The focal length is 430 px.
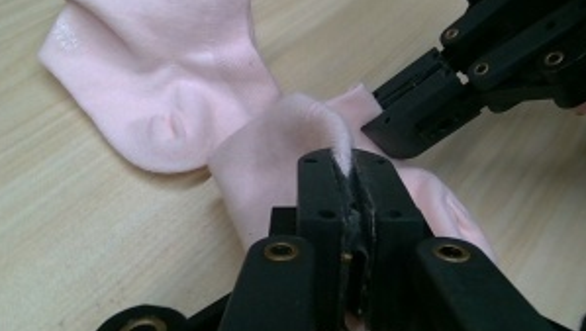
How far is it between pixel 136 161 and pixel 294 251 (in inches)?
4.40

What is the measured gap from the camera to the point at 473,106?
149 mm

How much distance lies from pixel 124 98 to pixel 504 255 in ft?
0.564

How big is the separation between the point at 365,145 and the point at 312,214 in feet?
0.298

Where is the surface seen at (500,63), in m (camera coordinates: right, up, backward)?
(0.066, 0.032, -0.132)

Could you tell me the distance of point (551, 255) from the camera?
176 mm

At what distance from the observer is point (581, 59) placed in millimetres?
118

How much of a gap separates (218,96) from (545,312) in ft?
0.522

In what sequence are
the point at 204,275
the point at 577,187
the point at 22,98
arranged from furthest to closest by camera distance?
the point at 577,187 → the point at 22,98 → the point at 204,275

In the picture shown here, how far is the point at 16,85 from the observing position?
0.598 feet

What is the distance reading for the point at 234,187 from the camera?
0.136 meters

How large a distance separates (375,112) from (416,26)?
11.2 centimetres

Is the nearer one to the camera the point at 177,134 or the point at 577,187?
the point at 177,134

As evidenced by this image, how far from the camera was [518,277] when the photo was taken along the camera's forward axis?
0.553ft

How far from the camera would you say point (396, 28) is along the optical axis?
243 mm

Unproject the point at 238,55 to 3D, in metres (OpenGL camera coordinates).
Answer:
(-0.024, 0.047, -0.184)

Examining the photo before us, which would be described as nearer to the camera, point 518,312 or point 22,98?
point 518,312

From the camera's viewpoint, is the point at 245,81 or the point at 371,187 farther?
the point at 245,81

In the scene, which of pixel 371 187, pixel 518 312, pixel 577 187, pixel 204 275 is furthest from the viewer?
pixel 577 187

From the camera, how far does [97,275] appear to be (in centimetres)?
14.5

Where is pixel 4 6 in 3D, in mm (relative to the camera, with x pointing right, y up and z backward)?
(-138, 76, -206)

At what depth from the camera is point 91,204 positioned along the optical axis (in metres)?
0.159

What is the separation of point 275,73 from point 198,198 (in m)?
0.077
